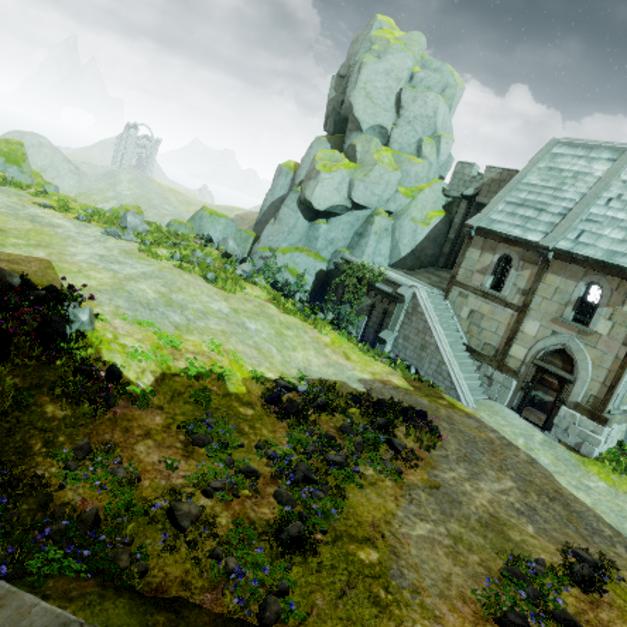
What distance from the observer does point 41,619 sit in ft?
16.5

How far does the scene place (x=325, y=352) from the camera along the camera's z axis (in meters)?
20.3

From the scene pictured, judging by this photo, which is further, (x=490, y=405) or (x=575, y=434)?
(x=490, y=405)

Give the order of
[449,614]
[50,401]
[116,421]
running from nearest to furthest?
[449,614]
[50,401]
[116,421]

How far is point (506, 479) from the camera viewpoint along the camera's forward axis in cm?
1525

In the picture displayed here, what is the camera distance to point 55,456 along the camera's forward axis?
28.7ft

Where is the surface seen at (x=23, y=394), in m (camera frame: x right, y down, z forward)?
(-6.20, 1.70, 9.33)

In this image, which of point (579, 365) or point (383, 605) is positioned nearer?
point (383, 605)

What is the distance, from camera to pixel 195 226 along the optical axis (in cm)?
3036

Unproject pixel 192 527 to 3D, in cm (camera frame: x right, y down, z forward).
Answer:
(-226, 390, 853)

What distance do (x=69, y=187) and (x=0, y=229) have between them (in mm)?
52389

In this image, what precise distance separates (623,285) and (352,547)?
1599 cm

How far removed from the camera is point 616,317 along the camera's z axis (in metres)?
19.2

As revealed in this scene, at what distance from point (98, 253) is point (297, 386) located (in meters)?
10.5

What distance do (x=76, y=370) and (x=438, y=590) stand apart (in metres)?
8.91

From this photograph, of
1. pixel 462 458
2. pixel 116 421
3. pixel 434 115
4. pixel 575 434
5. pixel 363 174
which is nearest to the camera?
pixel 116 421

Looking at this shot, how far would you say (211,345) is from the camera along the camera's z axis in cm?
1507

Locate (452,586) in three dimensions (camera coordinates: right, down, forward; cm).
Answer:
(272, 538, 974)

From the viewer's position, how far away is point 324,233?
95.9ft

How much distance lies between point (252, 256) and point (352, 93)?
522 inches

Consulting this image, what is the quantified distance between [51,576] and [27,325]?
6119 millimetres

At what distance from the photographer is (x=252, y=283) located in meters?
24.2
